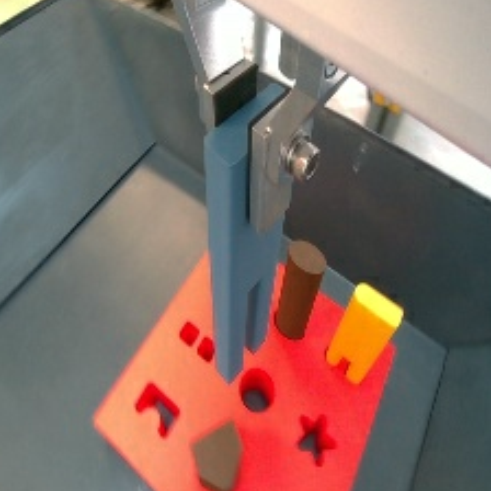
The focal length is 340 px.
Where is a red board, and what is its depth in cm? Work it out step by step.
Location: (176, 367)
Edge pixels: (126, 372), (363, 449)
Apparent size = sqrt((363 - 126)**2 + (449 - 372)**2) = 249 px
Physical size ~ 24.5 cm
Depth = focal length * physical size / apparent size = 340 * 24.5 / 249 = 33.5 cm
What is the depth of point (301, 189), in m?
0.459
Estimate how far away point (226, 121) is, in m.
0.139
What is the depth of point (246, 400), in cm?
38.7
